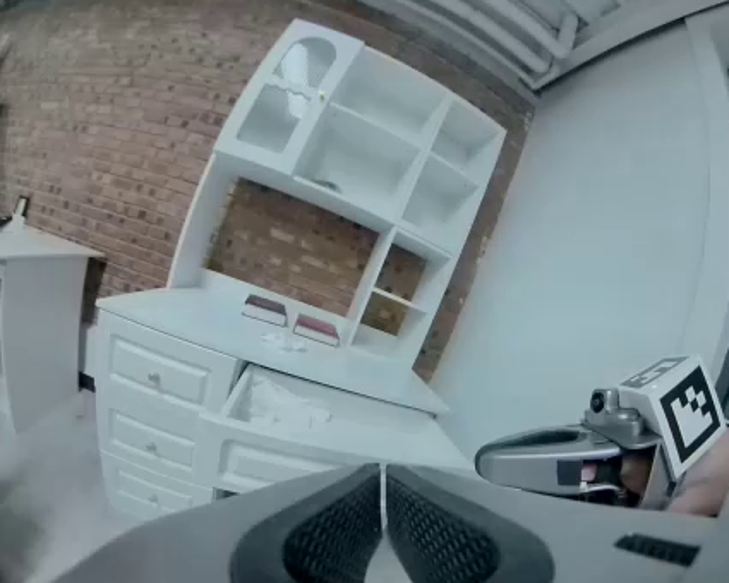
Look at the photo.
> Where in the image do you see any drawer, and how far from the camera (in meters)?
x=266, y=414, 0.55 m
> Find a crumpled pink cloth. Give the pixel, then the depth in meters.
Not in frame.
